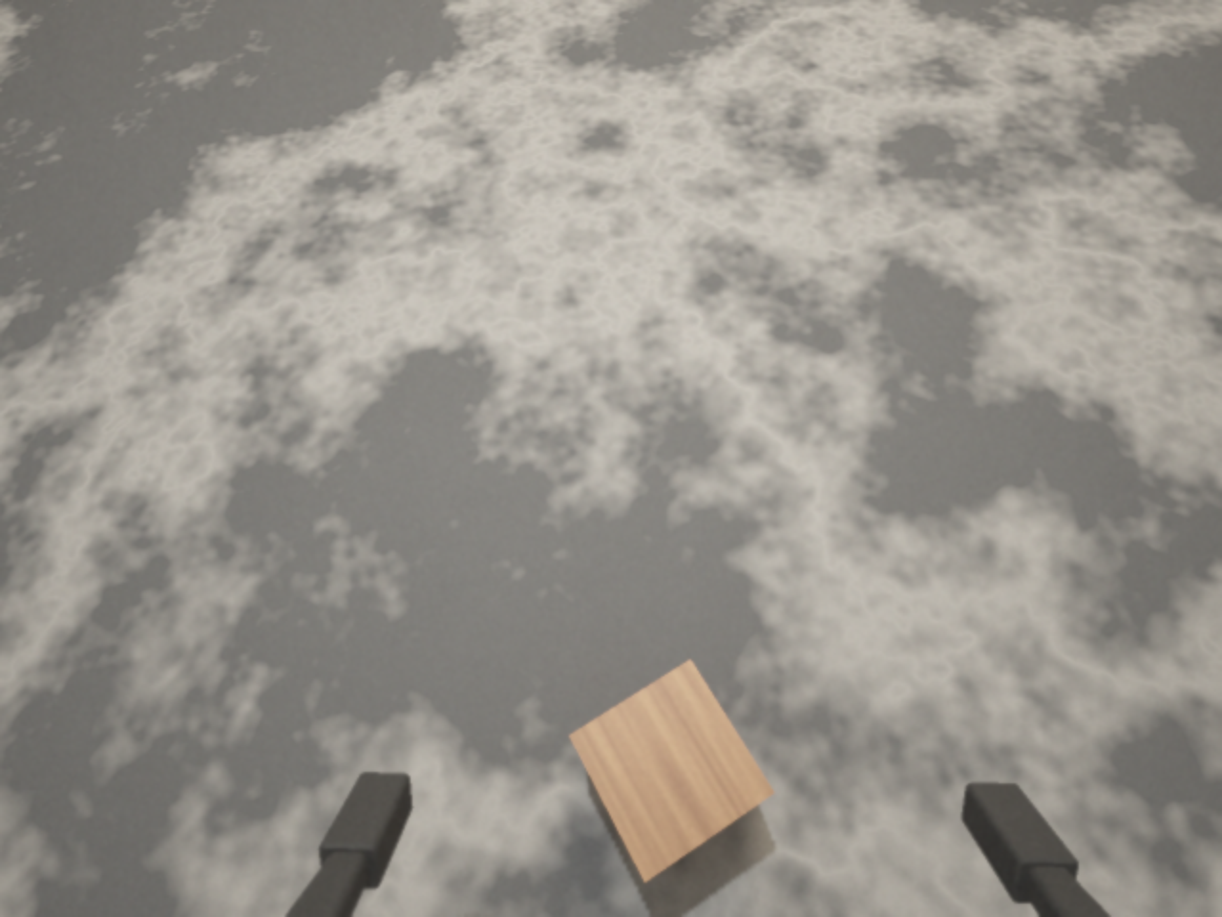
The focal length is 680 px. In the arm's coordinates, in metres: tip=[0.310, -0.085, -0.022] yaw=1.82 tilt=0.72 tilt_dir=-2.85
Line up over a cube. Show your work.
Cube: pixel (669, 768)
Where the gripper would land, going straight down: (678, 801)
Gap right in the picture ≈ -0.001 m
Gap up in the picture ≈ 0.007 m
Picture right, in the arm's axes = (cos(yaw), sin(yaw)) = (cos(1.82), sin(1.82)) = (-0.247, 0.969)
Picture up, in the arm's axes = (-sin(yaw), cos(yaw)) = (-0.969, -0.247)
Move = gap right × picture right + gap up × picture up = -0.001 × (-0.247, 0.969) + 0.007 × (-0.969, -0.247) = (-0.007, -0.003) m
New position = tip + move = (0.310, -0.085) + (-0.007, -0.003) = (0.303, -0.088) m
Length of the move = √((-0.007)² + (-0.003)²) = 0.008 m
Lined up to begin with (within 0.02 m)? 0.008 < 0.02, so yes
